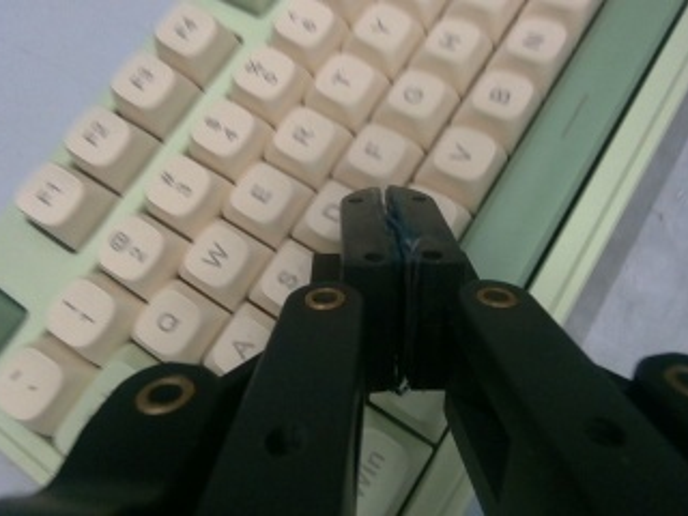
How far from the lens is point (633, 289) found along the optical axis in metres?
0.12

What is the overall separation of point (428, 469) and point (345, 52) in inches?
4.20

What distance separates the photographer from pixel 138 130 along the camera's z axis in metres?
0.12

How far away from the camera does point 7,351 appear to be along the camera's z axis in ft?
0.39

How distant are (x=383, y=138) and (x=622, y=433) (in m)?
0.08

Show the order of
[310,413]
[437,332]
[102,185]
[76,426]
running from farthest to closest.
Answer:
[102,185] → [76,426] → [437,332] → [310,413]

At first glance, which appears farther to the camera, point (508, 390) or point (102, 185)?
point (102, 185)

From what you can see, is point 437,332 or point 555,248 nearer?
point 437,332

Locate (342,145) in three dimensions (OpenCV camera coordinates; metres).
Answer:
(0.000, -0.029, 0.121)

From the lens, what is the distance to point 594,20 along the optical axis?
0.403 ft

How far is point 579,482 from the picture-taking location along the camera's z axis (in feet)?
0.15

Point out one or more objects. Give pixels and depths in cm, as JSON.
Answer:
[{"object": "keyboard", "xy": [226, 138], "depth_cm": 12.0}]

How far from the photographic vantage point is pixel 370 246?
8.6 cm

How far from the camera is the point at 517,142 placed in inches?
4.55

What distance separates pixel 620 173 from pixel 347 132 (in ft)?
0.23

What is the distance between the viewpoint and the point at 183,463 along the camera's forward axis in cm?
5.3

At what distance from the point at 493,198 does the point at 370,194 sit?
2.9cm

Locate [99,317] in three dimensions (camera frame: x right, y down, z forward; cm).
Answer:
(-5.7, 1.4, 11.1)
